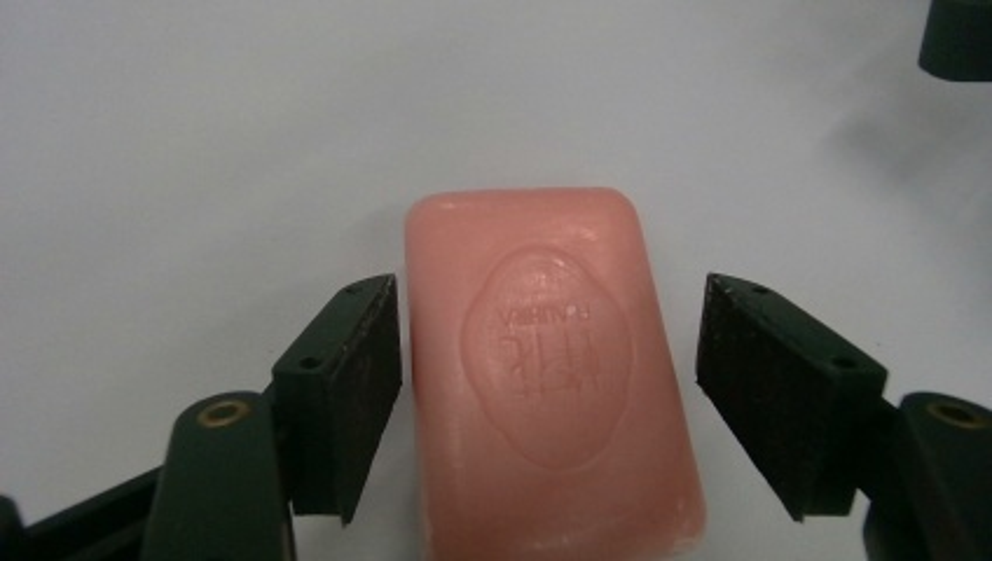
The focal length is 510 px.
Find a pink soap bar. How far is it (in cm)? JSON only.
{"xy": [560, 480], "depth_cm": 7.7}
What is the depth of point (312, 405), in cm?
6.6
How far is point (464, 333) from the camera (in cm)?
8.4
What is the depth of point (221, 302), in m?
0.124
